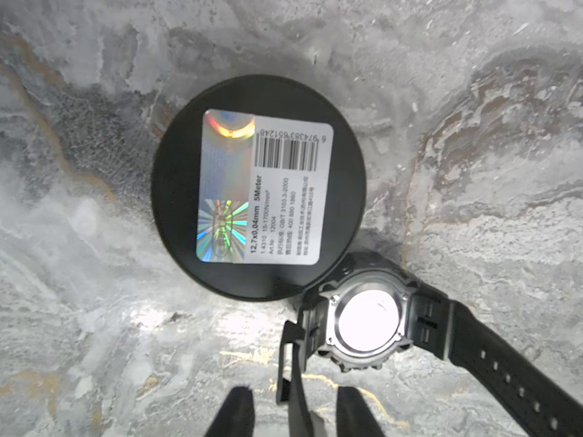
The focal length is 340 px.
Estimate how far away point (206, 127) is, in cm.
12.2
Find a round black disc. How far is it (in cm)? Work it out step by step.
Location: (271, 96)
Opposite edges: (151, 188), (365, 188)
Apparent size = 365 - 151 = 214 px
Real size ≈ 8.1 cm
Distance = focal length · real size / apparent size = 340 · 8.1 / 214 = 12.9 cm
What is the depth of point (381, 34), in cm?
14.7
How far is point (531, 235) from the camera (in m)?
0.185
